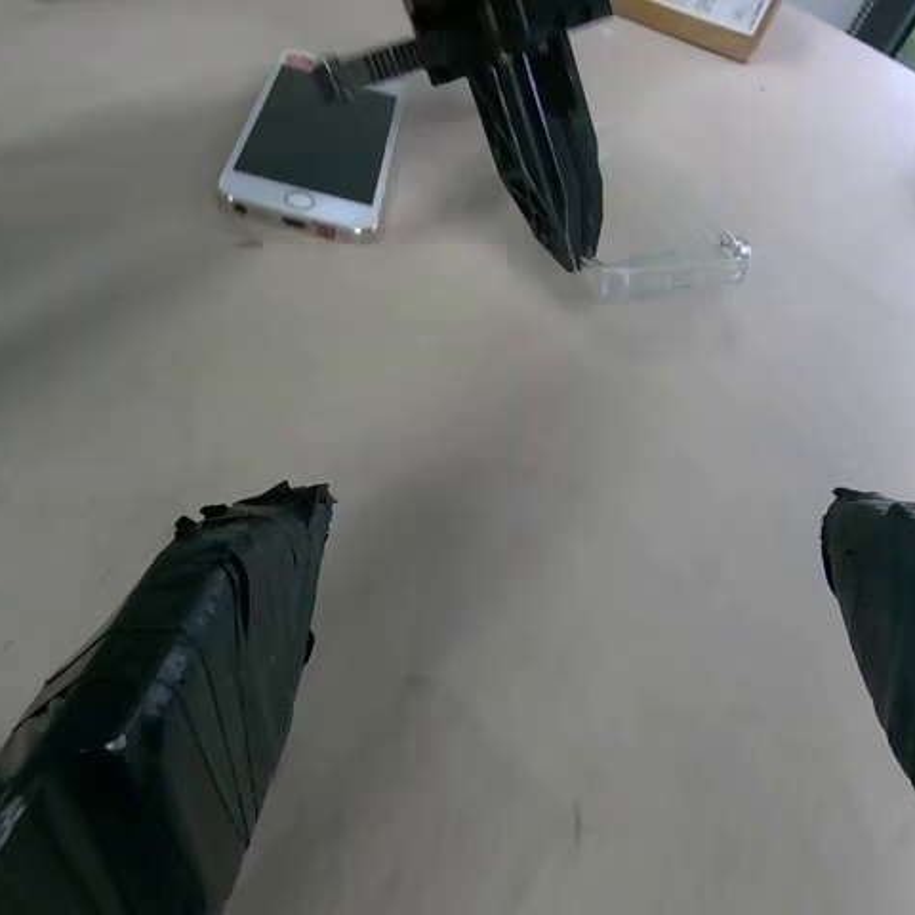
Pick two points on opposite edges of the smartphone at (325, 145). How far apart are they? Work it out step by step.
Actual size ~ 5.2 cm
Edges: (244, 126), (389, 160)
Size in pixels = sqrt((389 - 244)**2 + (160 - 126)**2) = 149 px
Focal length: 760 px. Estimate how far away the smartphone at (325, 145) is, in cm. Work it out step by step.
Distance = focal length * actual size / size in pixels = 760 * 5.2 / 149 = 26.5 cm
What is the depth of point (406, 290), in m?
0.244
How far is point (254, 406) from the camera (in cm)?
19.9
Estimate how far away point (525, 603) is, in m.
0.183
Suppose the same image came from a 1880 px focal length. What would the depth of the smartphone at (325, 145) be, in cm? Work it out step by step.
Distance = focal length * actual size / size in pixels = 1880 * 5.2 / 149 = 65.6 cm
